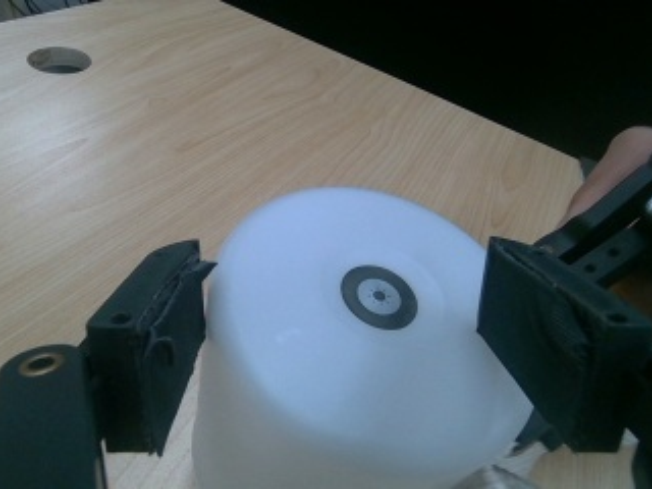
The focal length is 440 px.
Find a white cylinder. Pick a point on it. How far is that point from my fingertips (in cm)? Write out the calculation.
Where the fingertips would meet: at (333, 274), depth ≈ 11.4 cm
White cylinder: at (363, 396), depth ≈ 8.3 cm
Ahead = object depth − fingertip depth = 8.3 − 11.4 = -3.1 cm
Right of the fingertips ≈ 0.3 cm
Down from the fingertips ≈ 2.1 cm
Distance = √(ahead² + right² + down²) = √((-3.1)² + 0.3² + 2.1²) = 3.8 cm
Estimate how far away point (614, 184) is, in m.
0.172
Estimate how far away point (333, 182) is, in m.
0.337
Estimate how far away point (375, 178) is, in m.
0.351
